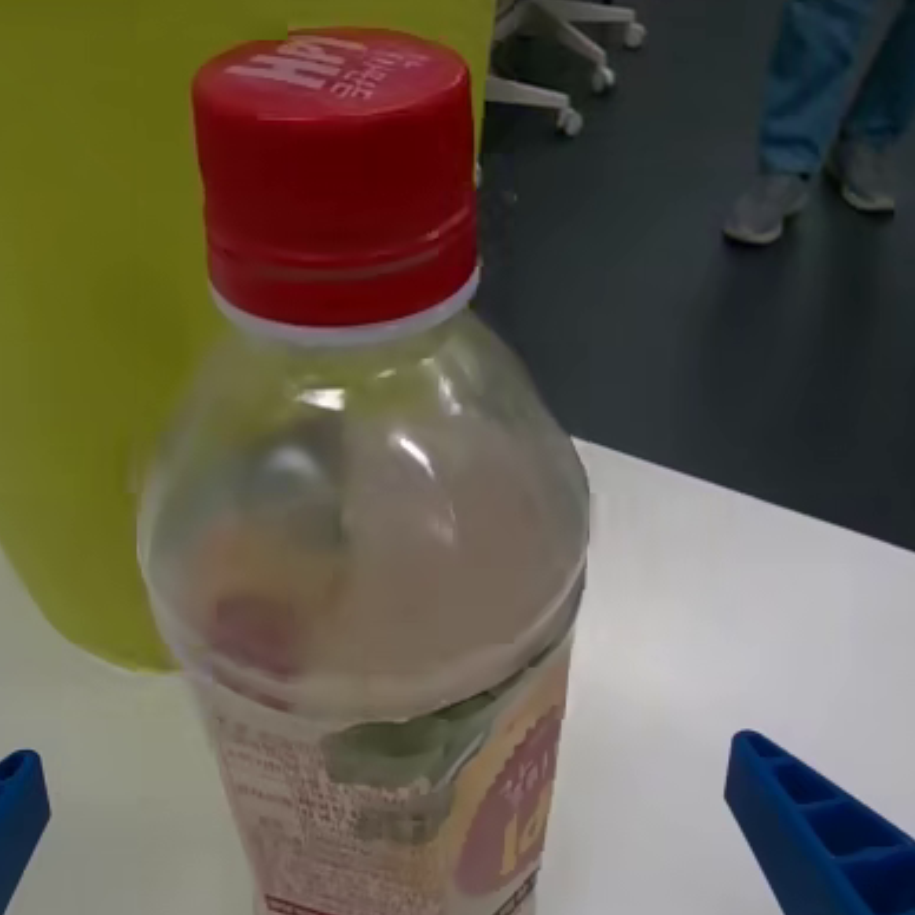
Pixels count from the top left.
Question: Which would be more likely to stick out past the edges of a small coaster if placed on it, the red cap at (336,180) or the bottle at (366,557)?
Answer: the bottle

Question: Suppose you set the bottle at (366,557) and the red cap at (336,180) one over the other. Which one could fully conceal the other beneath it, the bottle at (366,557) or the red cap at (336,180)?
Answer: the bottle

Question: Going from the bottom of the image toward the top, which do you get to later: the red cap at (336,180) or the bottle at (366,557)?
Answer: the red cap

